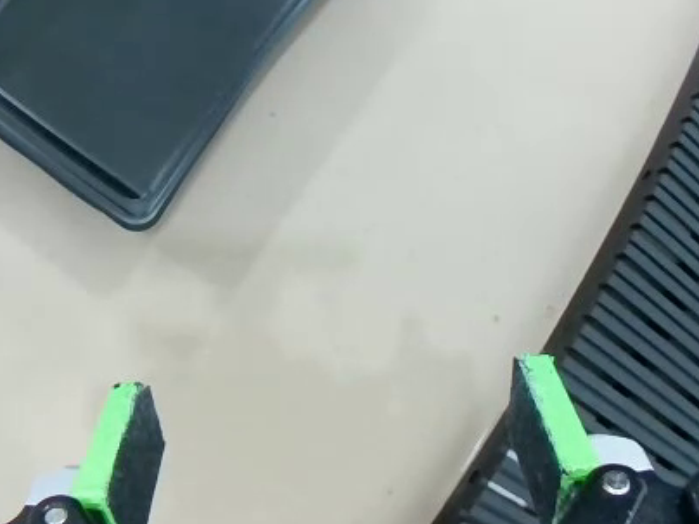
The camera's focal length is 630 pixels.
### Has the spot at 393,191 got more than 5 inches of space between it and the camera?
Yes

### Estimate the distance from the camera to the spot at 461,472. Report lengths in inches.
10.1 inches

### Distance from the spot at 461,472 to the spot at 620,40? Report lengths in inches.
8.8 inches

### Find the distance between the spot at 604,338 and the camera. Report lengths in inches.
9.8 inches

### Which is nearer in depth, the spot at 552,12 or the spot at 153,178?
The spot at 153,178

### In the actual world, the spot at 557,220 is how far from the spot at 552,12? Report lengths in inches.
4.1 inches

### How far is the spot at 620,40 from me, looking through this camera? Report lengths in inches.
11.1 inches

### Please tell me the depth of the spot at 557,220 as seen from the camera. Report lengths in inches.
10.6 inches

